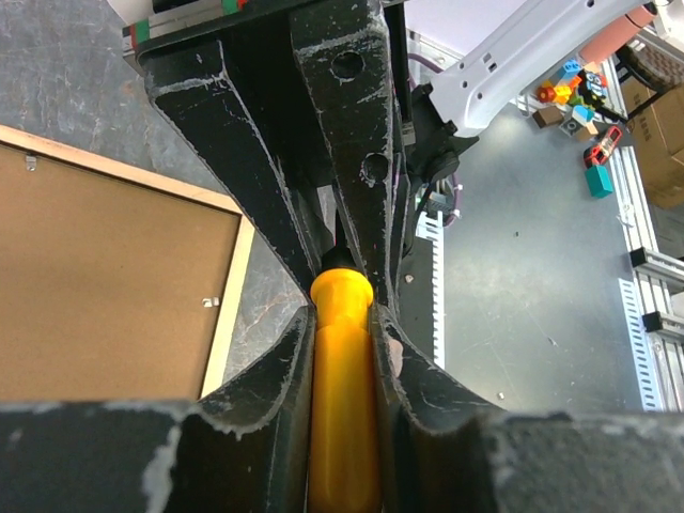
### Which of the point at (x=612, y=388) and the point at (x=327, y=441) is at the front, depth-wise?
point at (x=327, y=441)

### Which of the point at (x=654, y=247) and the point at (x=231, y=333) is at the front, depth-wise?
point at (x=231, y=333)

### Which of the point at (x=485, y=62) and the point at (x=633, y=120) is at the front, depth-wise?
point at (x=485, y=62)

### Let me know the depth of the point at (x=154, y=359). Measure in cm.
39.4

